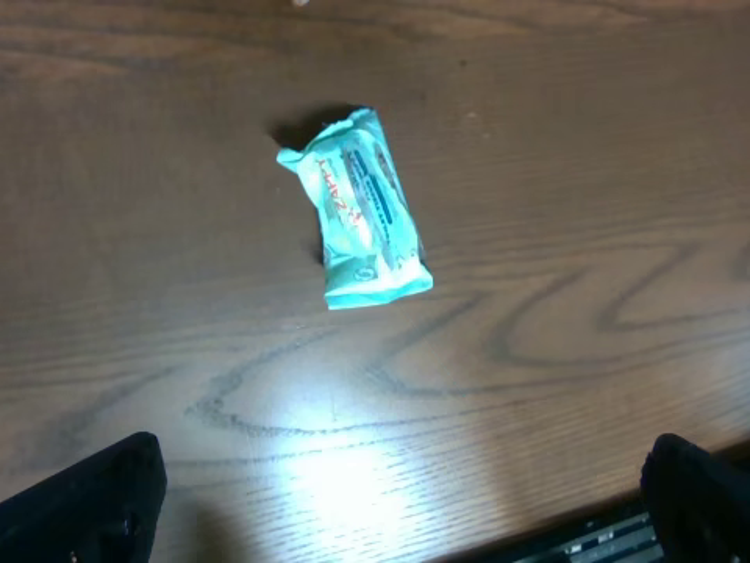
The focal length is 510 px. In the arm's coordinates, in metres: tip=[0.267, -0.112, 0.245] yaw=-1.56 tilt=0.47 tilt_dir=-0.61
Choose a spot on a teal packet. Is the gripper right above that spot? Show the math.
Teal packet: at (377, 272)
Where the gripper would land: (291, 301)
Offset right in the image ≈ 0.049 m
Offset up in the image ≈ 0.022 m
Image right, in the arm's axes = (cos(yaw), sin(yaw)) = (cos(-1.56), sin(-1.56)) = (0.011, -1.000)
Image up, in the arm's axes = (-sin(yaw), cos(yaw)) = (1.000, 0.011)
Move = offset right · image right + offset up · image up = 0.049 · (0.011, -1.000) + 0.022 · (1.000, 0.011) = (0.023, -0.049) m
New position = tip + move = (0.267, -0.112) + (0.023, -0.049) = (0.290, -0.161) m
Distance to move = √(0.023² + (-0.049)²) = 0.054 m
Lined up (within 0.02 m)? 0.054 ≥ 0.02, so no
